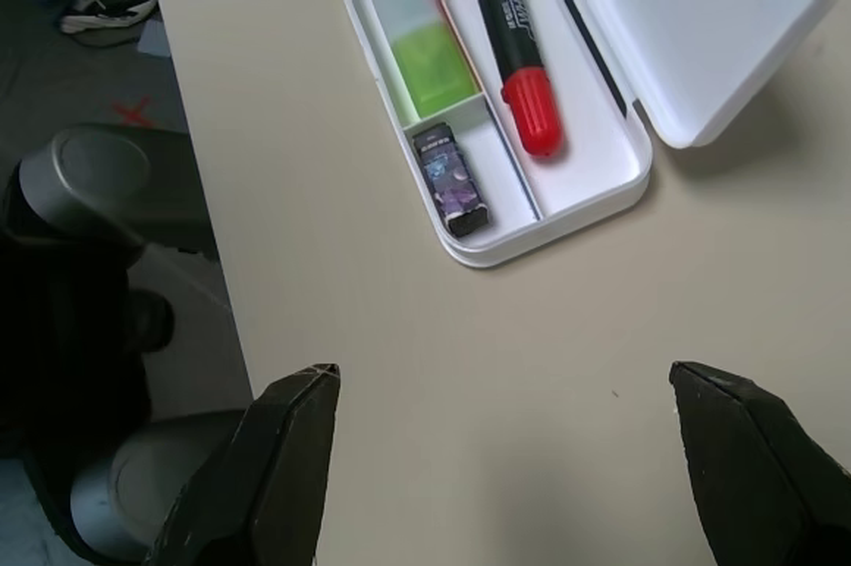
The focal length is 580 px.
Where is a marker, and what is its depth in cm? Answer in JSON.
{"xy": [526, 91], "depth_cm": 21.8}
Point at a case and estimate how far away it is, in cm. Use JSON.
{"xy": [693, 59], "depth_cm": 18.3}
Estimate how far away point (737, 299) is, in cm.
19.9
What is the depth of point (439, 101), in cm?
22.7
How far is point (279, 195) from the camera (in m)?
0.25
